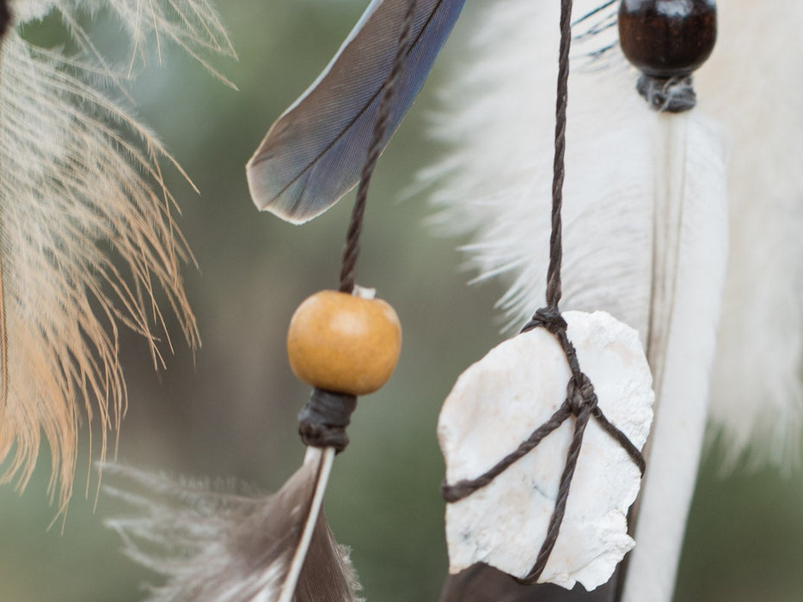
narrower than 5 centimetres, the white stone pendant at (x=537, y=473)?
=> yes
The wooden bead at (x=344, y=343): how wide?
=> about 1.2 centimetres
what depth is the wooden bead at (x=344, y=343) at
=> about 14.0 centimetres
